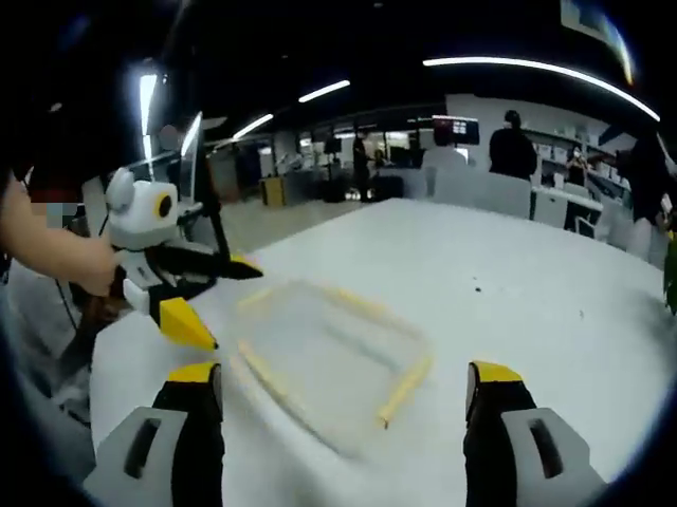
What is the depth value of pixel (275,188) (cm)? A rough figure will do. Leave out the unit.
453
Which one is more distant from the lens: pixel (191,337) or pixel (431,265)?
pixel (431,265)
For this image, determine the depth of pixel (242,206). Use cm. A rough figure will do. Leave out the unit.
479
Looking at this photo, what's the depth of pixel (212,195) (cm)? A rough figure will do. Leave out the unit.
59
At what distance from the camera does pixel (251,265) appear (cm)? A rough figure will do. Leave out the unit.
26
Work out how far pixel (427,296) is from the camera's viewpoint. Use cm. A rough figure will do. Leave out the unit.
32
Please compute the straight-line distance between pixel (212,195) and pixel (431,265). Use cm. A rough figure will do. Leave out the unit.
63
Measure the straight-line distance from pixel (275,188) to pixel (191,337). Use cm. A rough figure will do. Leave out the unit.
488
